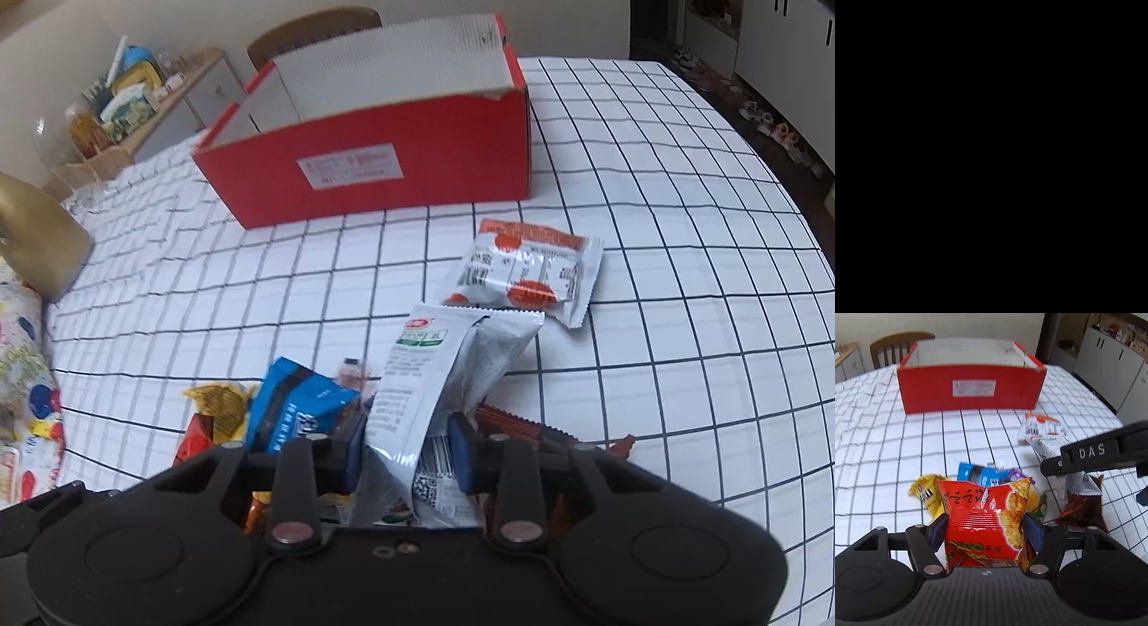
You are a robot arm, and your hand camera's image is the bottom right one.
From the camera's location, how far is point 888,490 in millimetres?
232

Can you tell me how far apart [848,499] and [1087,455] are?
30.6 cm

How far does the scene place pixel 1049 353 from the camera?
2544 mm

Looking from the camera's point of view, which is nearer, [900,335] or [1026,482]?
[1026,482]

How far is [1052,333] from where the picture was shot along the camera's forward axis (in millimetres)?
2262

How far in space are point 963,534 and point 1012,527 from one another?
0.04m

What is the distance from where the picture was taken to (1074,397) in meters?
0.47

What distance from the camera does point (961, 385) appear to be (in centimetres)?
30.3

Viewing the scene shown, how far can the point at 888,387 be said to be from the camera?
39.8cm

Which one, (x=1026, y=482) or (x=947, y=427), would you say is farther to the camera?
(x=947, y=427)

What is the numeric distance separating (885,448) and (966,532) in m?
0.24

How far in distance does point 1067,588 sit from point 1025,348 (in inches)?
58.00

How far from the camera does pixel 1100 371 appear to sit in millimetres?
1756

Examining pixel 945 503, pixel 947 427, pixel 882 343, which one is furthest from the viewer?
pixel 882 343

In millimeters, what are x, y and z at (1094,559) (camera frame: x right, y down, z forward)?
(43, 37, 59)

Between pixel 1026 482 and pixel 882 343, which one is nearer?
pixel 1026 482

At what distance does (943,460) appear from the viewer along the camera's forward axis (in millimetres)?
277

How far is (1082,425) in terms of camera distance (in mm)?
386

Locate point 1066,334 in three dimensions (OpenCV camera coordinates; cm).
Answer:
(125.8, -223.1, 214.4)

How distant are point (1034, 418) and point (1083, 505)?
187 mm

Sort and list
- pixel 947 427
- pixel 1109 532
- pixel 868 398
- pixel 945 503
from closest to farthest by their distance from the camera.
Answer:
1. pixel 945 503
2. pixel 1109 532
3. pixel 947 427
4. pixel 868 398

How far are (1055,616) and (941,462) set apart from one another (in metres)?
0.26

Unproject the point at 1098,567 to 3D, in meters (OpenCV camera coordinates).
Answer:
(0.042, 0.038, 0.054)
